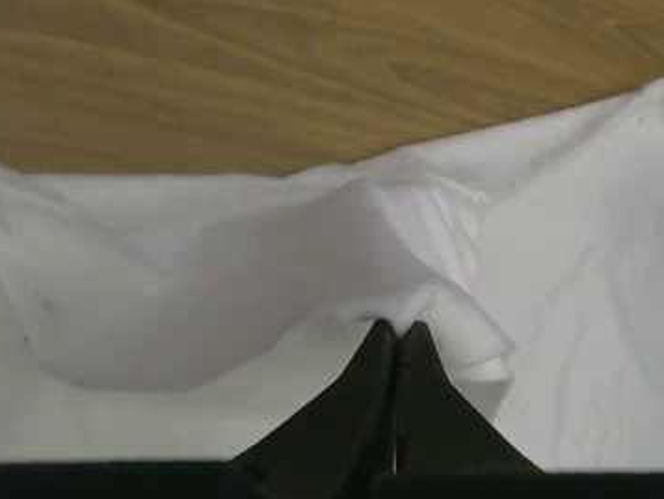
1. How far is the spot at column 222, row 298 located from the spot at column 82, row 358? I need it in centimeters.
Looks like 5.4 centimeters.
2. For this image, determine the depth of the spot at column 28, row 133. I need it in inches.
Around 11.1 inches.
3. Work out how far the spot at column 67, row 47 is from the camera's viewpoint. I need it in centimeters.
29.2 centimeters or so.
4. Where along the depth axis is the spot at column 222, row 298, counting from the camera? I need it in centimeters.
The depth is 29.3 centimeters.
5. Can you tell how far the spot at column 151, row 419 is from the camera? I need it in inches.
11.4 inches, roughly.
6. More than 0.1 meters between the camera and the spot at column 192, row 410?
Yes
